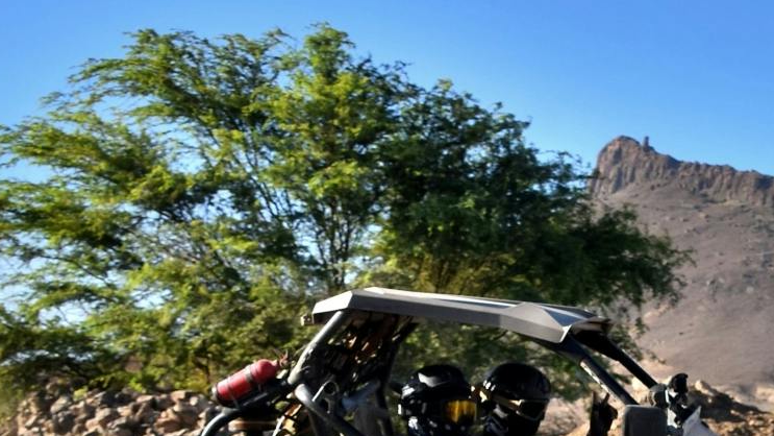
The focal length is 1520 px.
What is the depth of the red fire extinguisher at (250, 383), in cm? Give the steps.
Edge pixels: (212, 398), (281, 364)
Physical span ≈ 34.7 cm
Span in pixels = √((281 − 212)² + (398 − 364)²) = 77 px
Distance from the camera = focal length × physical span ÷ span in pixels = 1520 × 34.7 ÷ 77 = 685.0 cm
